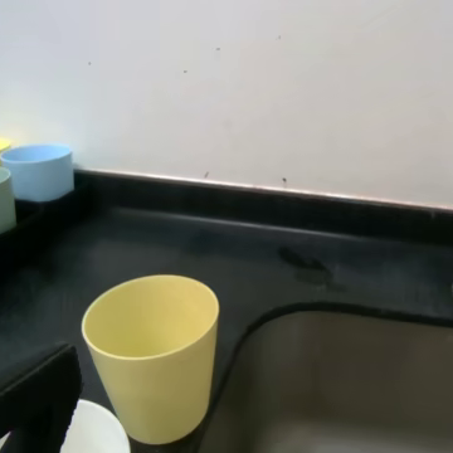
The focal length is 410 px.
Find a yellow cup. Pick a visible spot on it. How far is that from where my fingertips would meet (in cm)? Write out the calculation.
Where the fingertips would meet: pixel (280, 357), depth ≈ 9.9 cm
Yellow cup: pixel (150, 320), depth ≈ 27.4 cm
Forward = object depth - fingertip depth = 27.4 - 9.9 = 17.5 cm
Right of the fingertips ≈ -8.6 cm
Down from the fingertips ≈ 2.9 cm
Total distance = √(forward² + right² + down²) = √(17.5² + (-8.6)² + 2.9²) = 19.7 cm
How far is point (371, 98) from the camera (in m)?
0.449
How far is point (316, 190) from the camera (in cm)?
50.3
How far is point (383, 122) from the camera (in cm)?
45.8
